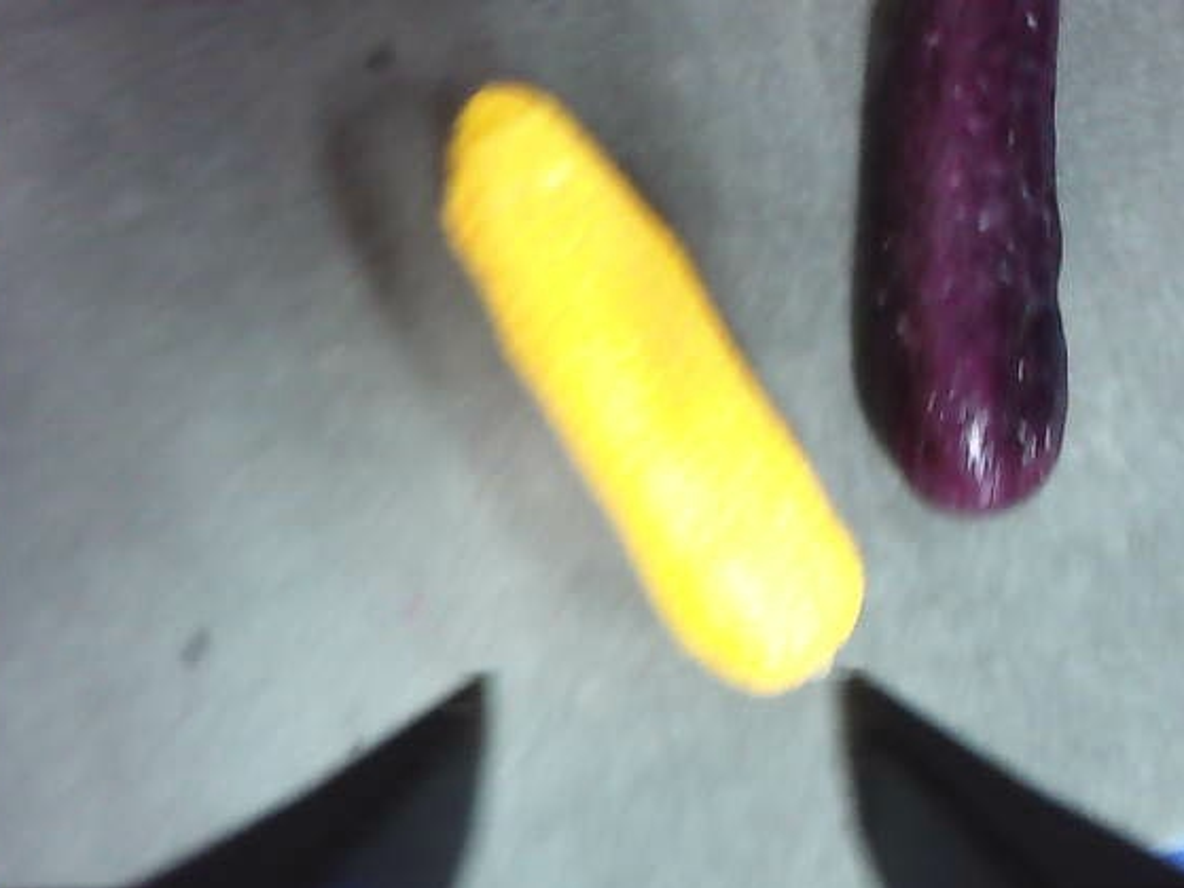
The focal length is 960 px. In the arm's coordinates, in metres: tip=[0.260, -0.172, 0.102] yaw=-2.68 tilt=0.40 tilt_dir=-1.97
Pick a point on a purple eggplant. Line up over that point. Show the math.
Purple eggplant: pixel (958, 338)
Spot straight below the gripper: (543, 591)
Offset right in the picture ≈ 0.086 m
Offset up in the picture ≈ 0.057 m
Picture right, in the arm's axes = (cos(yaw), sin(yaw)) = (cos(-2.68), sin(-2.68)) = (-0.895, -0.445)
Picture up, in the arm's axes = (-sin(yaw), cos(yaw)) = (0.445, -0.895)
Move = offset right * picture right + offset up * picture up = 0.086 * (-0.895, -0.445) + 0.057 * (0.445, -0.895) = (-0.052, -0.089) m
New position = tip + move = (0.260, -0.172) + (-0.052, -0.089) = (0.208, -0.261) m
Distance to move = sqrt((-0.052)^2 + (-0.089)^2) = 0.103 m
Lined up already (within 0.02 m)? 0.103 >= 0.02, so no
